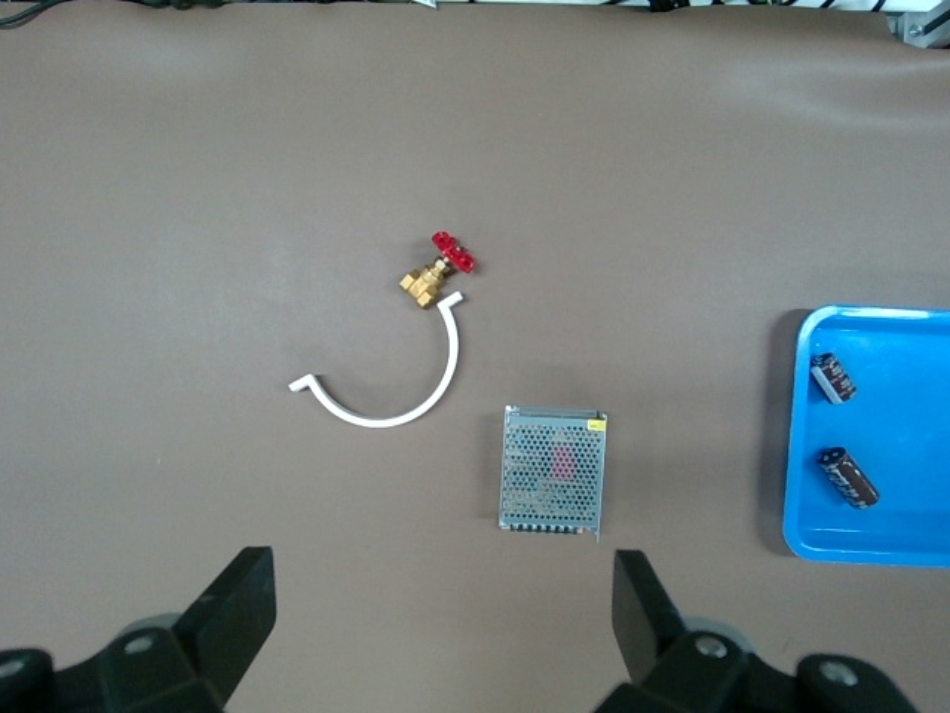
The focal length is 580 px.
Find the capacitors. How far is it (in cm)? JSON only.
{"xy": [833, 376], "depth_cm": 57.9}
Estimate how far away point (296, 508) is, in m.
0.609
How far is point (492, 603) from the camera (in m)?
0.615
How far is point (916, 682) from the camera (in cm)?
62.1
